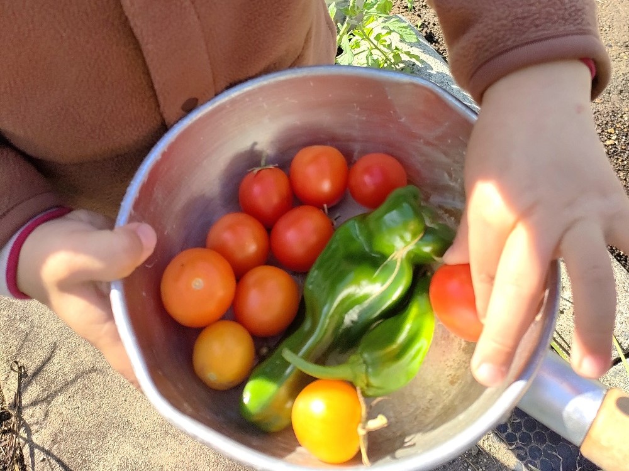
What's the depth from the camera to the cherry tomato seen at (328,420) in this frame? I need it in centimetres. 26.5
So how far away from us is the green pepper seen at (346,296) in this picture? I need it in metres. 0.308
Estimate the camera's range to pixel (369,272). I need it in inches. 12.3
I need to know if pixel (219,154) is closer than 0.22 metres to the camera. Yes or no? No.
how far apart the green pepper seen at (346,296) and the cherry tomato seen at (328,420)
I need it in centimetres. 5.9
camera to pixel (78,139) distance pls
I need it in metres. 0.289
